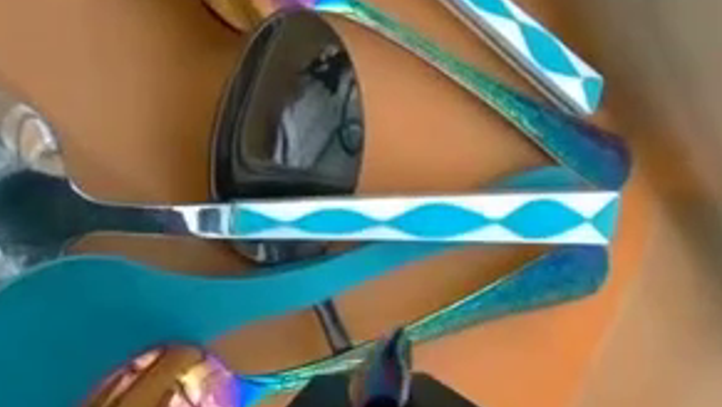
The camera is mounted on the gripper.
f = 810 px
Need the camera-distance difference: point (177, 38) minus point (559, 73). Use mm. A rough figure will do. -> -64 mm
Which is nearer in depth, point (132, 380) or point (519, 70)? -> point (132, 380)
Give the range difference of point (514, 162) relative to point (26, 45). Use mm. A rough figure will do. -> 87 mm
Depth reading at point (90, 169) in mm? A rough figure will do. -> 139 mm
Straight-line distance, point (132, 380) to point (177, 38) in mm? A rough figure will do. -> 63 mm
